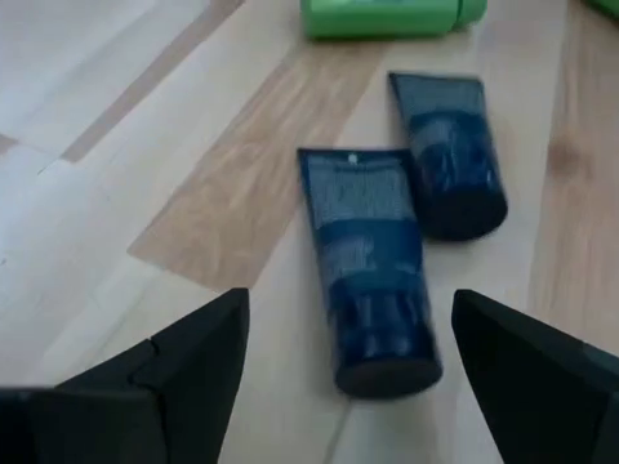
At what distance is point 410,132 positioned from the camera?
0.168 metres

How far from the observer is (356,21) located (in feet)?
0.708

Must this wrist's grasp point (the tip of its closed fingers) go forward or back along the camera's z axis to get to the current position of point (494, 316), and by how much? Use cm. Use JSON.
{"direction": "back", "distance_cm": 2.4}

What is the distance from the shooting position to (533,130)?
0.196 meters

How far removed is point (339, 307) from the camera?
0.386 feet

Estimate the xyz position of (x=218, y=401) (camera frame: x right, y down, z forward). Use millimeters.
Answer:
(-18, 33, 82)

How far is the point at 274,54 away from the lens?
0.727 ft

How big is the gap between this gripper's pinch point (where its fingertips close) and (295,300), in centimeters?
3.6

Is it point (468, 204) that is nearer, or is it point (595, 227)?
point (468, 204)

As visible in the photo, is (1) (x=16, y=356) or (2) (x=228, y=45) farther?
(2) (x=228, y=45)

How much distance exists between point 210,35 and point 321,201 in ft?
0.461

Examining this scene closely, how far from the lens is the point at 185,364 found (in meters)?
0.067

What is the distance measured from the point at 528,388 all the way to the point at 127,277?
0.123m

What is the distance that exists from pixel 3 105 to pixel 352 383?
0.643ft

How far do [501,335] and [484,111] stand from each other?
0.399 feet

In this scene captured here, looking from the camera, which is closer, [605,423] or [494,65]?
[605,423]

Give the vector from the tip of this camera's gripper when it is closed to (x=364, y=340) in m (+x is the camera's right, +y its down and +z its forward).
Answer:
(0.003, 0.009, 0.000)

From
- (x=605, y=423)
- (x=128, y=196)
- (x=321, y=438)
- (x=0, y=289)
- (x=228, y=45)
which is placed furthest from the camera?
(x=228, y=45)

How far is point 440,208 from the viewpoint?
0.144 metres

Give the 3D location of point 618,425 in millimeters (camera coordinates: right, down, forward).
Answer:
(41, 26, 55)

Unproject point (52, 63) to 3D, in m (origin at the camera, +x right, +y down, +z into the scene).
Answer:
(-0.129, -0.084, 0.209)

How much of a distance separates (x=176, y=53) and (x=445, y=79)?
137 mm

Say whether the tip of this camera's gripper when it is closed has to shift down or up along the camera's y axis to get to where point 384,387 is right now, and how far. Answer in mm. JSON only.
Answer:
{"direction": "down", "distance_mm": 24}

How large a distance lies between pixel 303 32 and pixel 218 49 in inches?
1.93

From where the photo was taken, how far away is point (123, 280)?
14.2cm

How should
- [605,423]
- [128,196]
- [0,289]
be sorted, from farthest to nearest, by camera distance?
[128,196], [0,289], [605,423]

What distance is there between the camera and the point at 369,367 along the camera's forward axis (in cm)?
10.8
